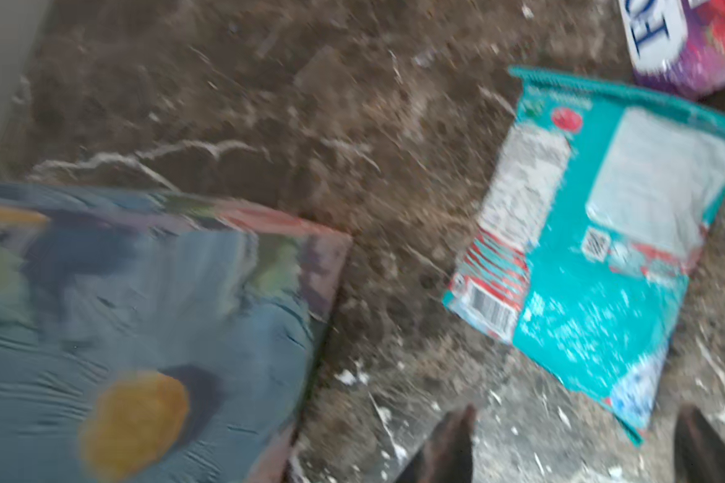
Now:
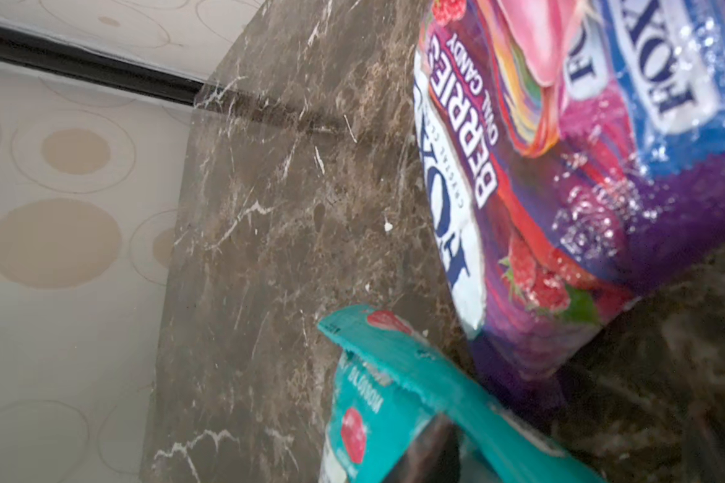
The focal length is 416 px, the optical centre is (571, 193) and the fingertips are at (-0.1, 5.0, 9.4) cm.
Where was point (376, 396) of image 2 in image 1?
[586, 101]
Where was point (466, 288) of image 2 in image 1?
[658, 45]
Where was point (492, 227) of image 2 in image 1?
[704, 15]
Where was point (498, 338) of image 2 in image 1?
[682, 71]
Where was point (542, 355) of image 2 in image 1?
[704, 84]
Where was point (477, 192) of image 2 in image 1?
out of view
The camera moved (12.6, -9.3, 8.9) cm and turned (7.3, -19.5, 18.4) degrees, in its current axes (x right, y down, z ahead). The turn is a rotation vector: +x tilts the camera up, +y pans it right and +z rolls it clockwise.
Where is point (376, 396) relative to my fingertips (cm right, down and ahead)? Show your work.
In image 1: (586, 101)
Lens distortion: small
With the camera's turn undone = (586, 101) rotated by (-7.3, 19.5, -18.4) degrees = (707, 128)
Parallax in x = 707 − 376 = 331 px
Pixels from centre = 707 − 571 = 136 px
Depth = (focal length × move right − pixels from centre × move ahead) / parallax = (416 × 12.6 − 136 × 8.9) / 331 = (5241.6 − 1210.4) / 331 = 4031.2 / 331 = 12.2 cm
Right of the camera ≈ -5.7 cm
Down from the camera ≈ 5.6 cm
From the fingertips = (right, down, depth) − fingertips = (-5.7, 5.6, 12.2) − (-0.1, 5.0, 9.4) = (-5.6, 0.6, 2.8) cm
Would the fingertips close on that exact spot? no
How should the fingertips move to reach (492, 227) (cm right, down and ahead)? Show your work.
In image 1: (704, 15)
Lens distortion: small
With the camera's turn undone = (704, 15) rotated by (-7.3, 19.5, -18.4) degrees = (803, -7)
Parallax in x = 803 − 492 = 311 px
Pixels from centre = 803 − 571 = 232 px
Depth = (focal length × move right − pixels from centre × move ahead) / parallax = (416 × 12.6 − 232 × 8.9) / 311 = (5241.6 − 2064.8) / 311 = 3176.8 / 311 = 10.2 cm
Right of the camera = (x − centre x) × depth / focal length = (492 − 571) × 10.2 / 416 = -1.9 cm
Down from the camera = (y − centre y) × depth / focal length = (227 − 193) × 10.2 / 416 = 0.8 cm
From the fingertips = (right, down, depth) − fingertips = (-1.9, 0.8, 10.2) − (-0.1, 5.0, 9.4) = (-1.8, -4.2, 0.8) cm
Would the fingertips close on that exact spot? no
